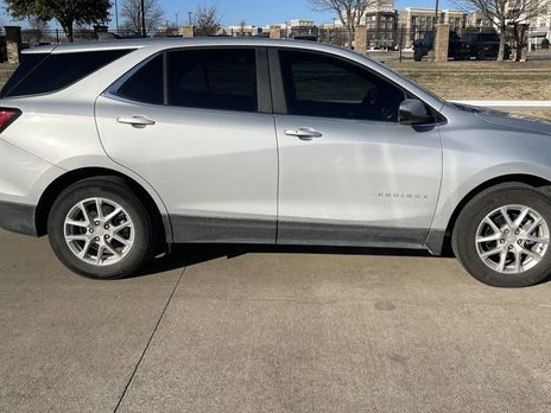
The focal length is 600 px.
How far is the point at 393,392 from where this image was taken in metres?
3.10

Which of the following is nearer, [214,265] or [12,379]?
[12,379]

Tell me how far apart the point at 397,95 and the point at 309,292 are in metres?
1.56

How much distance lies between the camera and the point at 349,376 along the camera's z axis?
3245 millimetres

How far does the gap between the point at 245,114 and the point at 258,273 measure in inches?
49.2

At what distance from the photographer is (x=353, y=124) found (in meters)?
4.22

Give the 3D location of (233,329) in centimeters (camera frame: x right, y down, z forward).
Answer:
(-26, 76, 378)

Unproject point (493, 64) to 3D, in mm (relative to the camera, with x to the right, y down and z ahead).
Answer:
(10638, -6926, 28842)

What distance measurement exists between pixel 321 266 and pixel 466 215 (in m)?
1.22

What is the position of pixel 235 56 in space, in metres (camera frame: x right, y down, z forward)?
(-0.29, -1.11, 4.43)

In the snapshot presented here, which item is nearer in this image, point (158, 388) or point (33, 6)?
point (158, 388)

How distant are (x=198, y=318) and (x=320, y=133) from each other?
4.89 ft

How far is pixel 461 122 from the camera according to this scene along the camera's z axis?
13.9 ft

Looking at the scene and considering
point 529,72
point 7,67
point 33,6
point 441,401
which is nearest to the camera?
point 441,401

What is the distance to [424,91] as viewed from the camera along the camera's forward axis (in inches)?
173

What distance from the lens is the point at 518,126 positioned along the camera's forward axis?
435 centimetres

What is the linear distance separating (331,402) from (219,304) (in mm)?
1338

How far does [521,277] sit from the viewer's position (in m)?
4.31

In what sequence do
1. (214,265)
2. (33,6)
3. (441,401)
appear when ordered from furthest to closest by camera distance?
(33,6) > (214,265) > (441,401)

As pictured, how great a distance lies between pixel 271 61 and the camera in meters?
4.38

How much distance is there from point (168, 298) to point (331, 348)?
1288mm

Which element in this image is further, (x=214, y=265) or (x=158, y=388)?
(x=214, y=265)

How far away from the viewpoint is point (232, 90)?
172 inches
